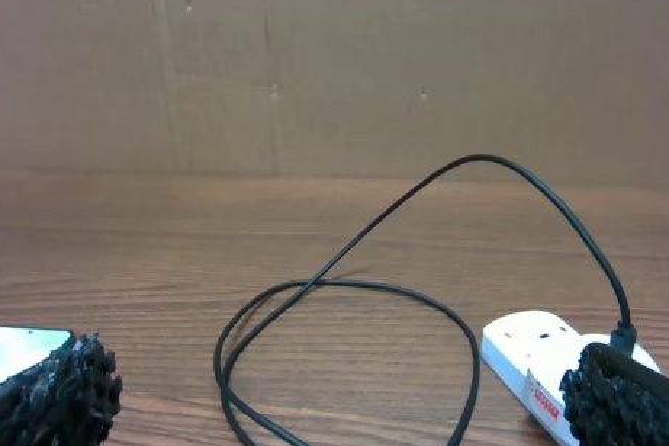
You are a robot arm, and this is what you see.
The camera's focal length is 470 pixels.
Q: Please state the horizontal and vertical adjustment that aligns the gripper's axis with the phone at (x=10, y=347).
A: left 25.5 cm; down 17.9 cm
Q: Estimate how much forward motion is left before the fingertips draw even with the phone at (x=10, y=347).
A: about 19.6 cm
